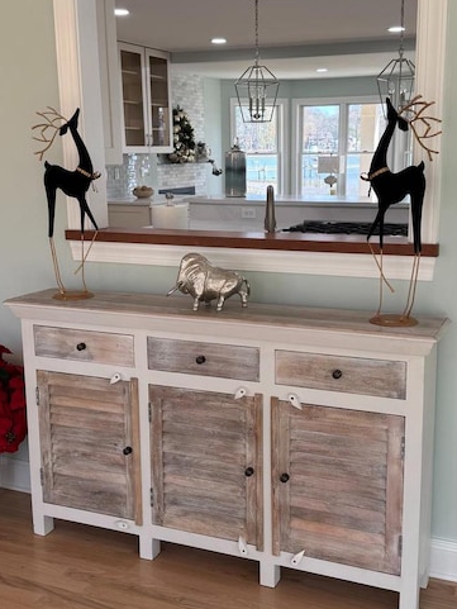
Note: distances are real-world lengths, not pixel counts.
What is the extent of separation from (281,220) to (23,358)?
14.8ft

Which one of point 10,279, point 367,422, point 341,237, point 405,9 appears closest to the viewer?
point 367,422

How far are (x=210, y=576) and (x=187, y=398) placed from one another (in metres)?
0.65

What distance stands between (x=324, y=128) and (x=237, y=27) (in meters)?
4.66

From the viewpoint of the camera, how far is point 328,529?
2522 mm

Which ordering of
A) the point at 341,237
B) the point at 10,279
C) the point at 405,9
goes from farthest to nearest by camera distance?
the point at 405,9
the point at 10,279
the point at 341,237

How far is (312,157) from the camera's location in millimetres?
11067

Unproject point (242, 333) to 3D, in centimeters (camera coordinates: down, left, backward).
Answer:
(10, -5, -255)

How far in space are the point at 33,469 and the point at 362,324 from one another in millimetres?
1448

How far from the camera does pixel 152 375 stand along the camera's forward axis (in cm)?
274

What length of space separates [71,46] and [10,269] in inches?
39.2

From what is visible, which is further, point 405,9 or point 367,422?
point 405,9

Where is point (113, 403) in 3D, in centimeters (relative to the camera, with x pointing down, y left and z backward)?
(36, 42, -282)

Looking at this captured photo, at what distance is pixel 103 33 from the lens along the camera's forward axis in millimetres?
3222

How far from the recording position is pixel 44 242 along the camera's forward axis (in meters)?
3.28

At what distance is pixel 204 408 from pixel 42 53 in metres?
1.58

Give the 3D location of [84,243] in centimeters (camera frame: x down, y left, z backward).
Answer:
(-25, 59, -316)

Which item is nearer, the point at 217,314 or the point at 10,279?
the point at 217,314

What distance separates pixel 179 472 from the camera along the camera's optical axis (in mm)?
2742

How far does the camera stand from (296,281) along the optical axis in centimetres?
284

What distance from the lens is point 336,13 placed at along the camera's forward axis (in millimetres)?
5914

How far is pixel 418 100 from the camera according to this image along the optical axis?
242cm

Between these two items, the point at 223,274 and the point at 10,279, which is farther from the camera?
the point at 10,279
